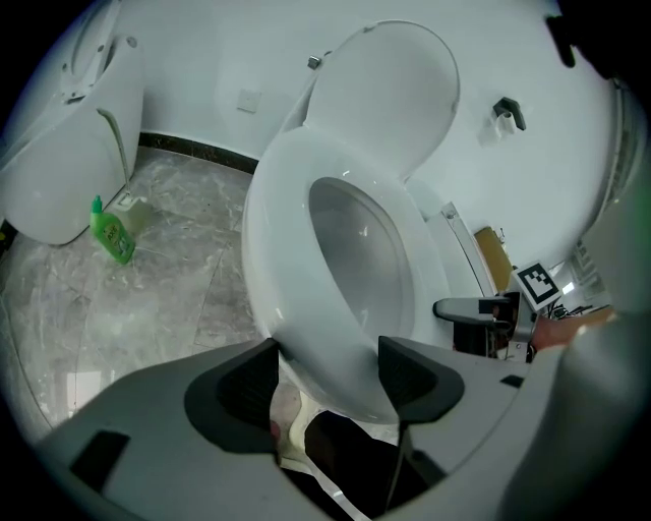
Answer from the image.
Question: Estimate the true distance between the point at [202, 295] and the point at [205, 153].
Answer: About 0.723 meters.

Question: How far is the point at [391, 154] from where the picture was taken?
Answer: About 0.343 meters.

Question: What's the 3D distance the point at [391, 154] to the point at [217, 192]?
Answer: About 0.679 meters.

Question: Farther one, the point at [211, 261] or the point at [205, 153]?
Answer: The point at [205, 153].

